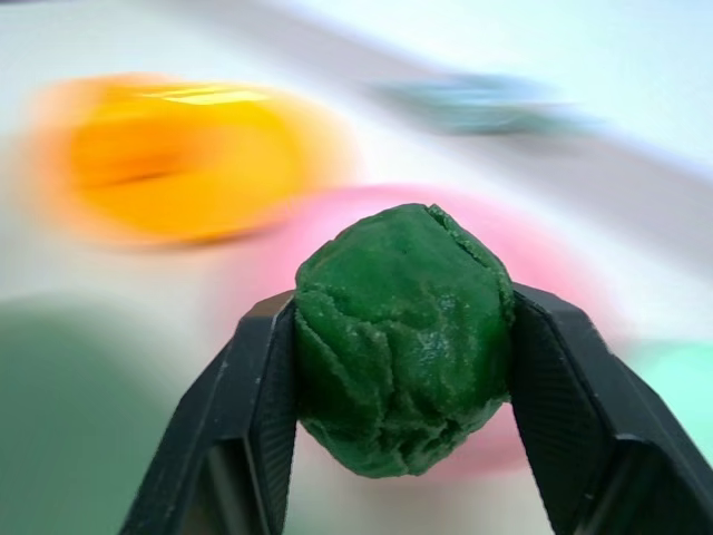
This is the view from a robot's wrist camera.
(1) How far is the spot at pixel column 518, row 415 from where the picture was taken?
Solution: The camera is 81 millimeters from the spot at pixel column 518, row 415.
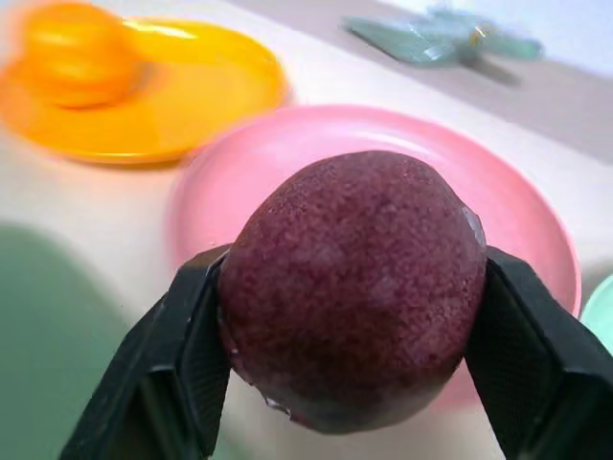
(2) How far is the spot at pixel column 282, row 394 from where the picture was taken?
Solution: The camera is 69 millimeters from the spot at pixel column 282, row 394.
